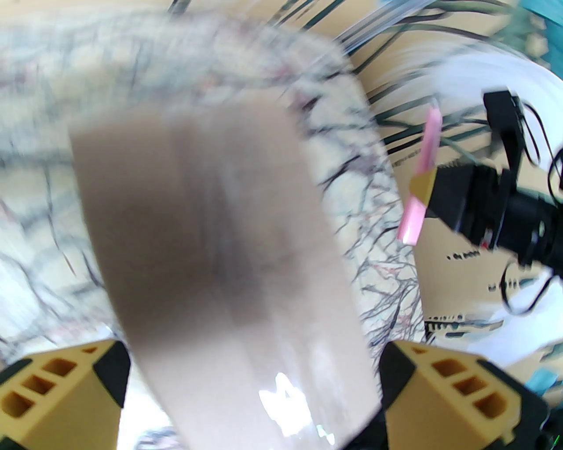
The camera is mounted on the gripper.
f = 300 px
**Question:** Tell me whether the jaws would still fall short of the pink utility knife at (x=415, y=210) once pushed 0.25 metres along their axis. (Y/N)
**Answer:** N

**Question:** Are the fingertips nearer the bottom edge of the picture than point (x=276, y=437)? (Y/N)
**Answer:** N

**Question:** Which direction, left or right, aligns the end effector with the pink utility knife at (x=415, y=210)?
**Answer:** right

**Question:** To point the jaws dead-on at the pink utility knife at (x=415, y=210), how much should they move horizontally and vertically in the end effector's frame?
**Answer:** right: 0.162 metres, then down: 0.024 metres

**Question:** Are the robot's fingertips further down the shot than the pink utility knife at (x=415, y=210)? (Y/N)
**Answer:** Y

